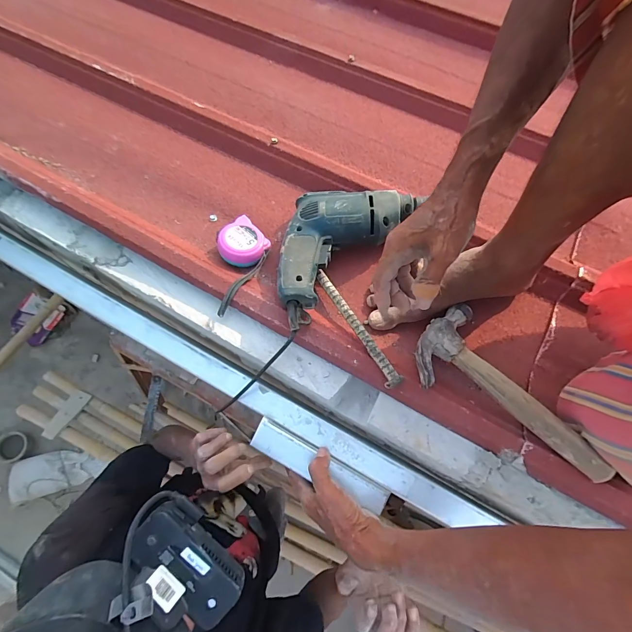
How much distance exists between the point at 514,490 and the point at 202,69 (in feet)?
2.795

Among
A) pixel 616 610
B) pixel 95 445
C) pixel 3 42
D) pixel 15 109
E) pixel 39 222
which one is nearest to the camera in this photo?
pixel 616 610

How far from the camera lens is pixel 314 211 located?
0.456 metres

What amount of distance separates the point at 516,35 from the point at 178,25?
0.737m

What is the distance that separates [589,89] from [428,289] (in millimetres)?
185

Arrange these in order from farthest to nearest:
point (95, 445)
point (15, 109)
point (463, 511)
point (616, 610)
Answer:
point (95, 445), point (15, 109), point (463, 511), point (616, 610)

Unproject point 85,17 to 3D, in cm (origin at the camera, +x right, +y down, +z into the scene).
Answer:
(-49.1, -63.7, 70.6)

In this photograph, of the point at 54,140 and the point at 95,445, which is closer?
the point at 54,140

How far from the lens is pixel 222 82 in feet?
2.053

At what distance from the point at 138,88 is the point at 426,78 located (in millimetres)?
538

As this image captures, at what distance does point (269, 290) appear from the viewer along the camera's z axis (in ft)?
1.523

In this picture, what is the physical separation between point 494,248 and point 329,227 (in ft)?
0.668

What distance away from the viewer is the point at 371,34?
0.693 meters

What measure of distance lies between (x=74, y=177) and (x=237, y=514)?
2.469 feet

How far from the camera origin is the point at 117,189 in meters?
0.528

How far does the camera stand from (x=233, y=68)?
641mm

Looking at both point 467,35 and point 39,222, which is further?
point 467,35

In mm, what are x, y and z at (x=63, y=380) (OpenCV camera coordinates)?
(-1452, 370, 1906)

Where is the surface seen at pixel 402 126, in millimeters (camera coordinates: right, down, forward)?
(156, -343, 600)

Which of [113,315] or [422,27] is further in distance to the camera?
[422,27]

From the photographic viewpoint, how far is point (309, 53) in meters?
0.649

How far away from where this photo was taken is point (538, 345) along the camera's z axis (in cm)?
45.4

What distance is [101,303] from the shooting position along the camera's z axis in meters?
0.518
